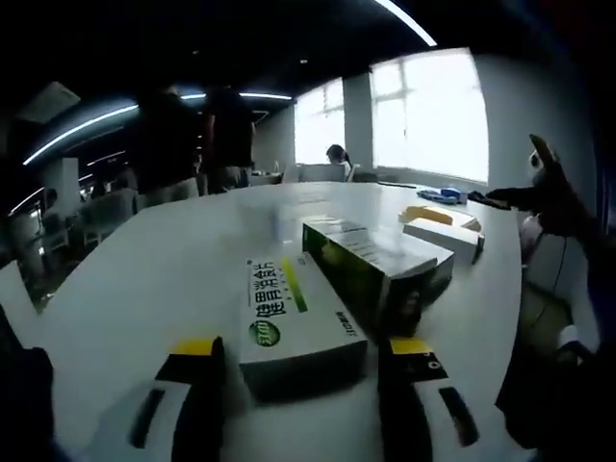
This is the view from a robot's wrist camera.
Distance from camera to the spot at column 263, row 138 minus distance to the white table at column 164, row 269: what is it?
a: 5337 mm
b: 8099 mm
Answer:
a: 5337 mm
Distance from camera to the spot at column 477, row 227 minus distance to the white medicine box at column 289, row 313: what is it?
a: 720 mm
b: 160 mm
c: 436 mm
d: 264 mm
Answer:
d: 264 mm
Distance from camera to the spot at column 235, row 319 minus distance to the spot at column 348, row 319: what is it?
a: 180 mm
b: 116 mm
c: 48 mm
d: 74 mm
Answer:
c: 48 mm
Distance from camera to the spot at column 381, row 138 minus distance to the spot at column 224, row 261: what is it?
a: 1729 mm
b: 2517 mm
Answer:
b: 2517 mm
